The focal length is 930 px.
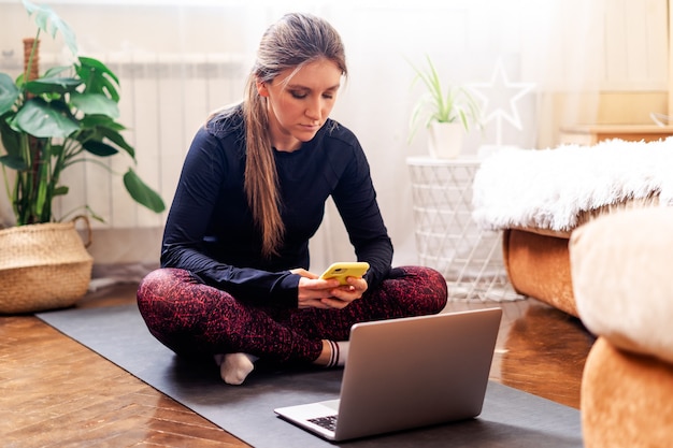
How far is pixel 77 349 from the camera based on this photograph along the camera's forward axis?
222cm

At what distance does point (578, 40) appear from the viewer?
133 inches

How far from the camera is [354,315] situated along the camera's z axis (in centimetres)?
201

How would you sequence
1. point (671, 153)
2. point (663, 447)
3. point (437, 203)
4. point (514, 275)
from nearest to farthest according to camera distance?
point (663, 447), point (671, 153), point (514, 275), point (437, 203)

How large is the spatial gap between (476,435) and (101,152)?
185cm

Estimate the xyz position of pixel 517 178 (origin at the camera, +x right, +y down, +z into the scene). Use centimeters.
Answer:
(49, -12, 252)

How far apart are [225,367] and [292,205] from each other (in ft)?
1.32

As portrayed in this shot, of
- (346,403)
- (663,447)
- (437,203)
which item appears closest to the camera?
(663,447)

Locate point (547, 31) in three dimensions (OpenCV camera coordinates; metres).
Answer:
(0.76, -0.70, 3.35)

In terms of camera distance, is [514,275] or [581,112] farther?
[581,112]

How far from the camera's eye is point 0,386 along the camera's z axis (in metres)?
1.88

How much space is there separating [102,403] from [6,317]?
3.63 feet

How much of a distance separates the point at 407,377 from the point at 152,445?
0.42m

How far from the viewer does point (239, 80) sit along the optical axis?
3223mm

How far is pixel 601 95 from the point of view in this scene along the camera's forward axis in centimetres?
348

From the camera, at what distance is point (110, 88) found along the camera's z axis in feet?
9.41

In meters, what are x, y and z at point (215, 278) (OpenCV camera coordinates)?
(-0.25, 0.11, 1.90)

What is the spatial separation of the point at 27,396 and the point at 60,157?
4.21 ft

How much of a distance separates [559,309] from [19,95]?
1688 millimetres

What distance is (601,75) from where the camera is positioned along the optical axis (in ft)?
11.3

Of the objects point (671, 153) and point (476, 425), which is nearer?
point (476, 425)

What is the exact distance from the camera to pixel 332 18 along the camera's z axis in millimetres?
3246

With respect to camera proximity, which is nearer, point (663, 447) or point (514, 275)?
point (663, 447)
